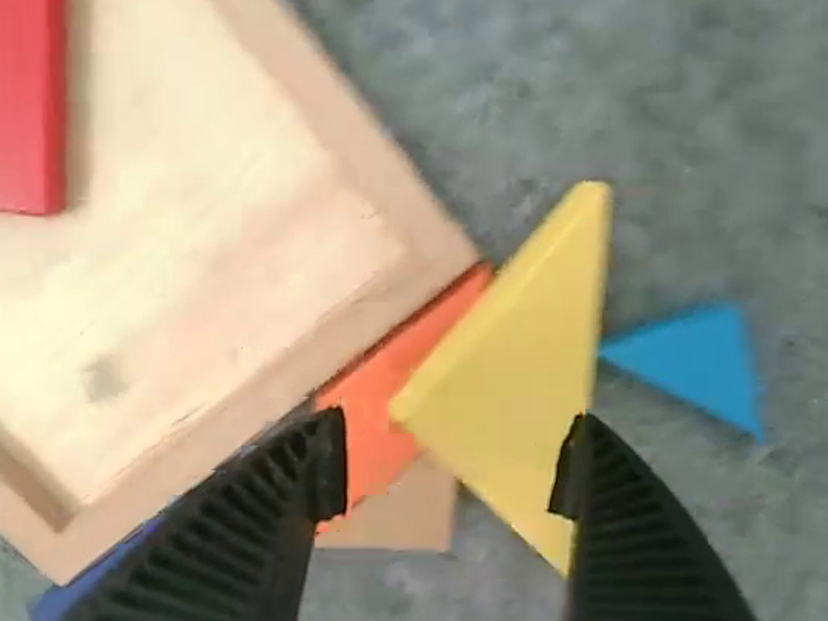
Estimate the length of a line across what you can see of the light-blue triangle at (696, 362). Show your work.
Actual span ≈ 2.5 cm
Edge pixels: (678, 398), (729, 302)
Span in pixels = √((729 − 678)² + (398 − 302)²) = 109 px
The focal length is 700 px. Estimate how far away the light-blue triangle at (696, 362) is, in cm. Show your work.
Distance = focal length × actual span ÷ span in pixels = 700 × 2.5 ÷ 109 = 16.1 cm
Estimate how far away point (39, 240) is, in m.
0.15
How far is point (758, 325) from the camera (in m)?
0.17
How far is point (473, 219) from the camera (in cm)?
16.1
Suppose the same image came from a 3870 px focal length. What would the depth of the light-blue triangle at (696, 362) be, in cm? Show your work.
Distance = focal length × actual span ÷ span in pixels = 3870 × 2.5 ÷ 109 = 88.8 cm
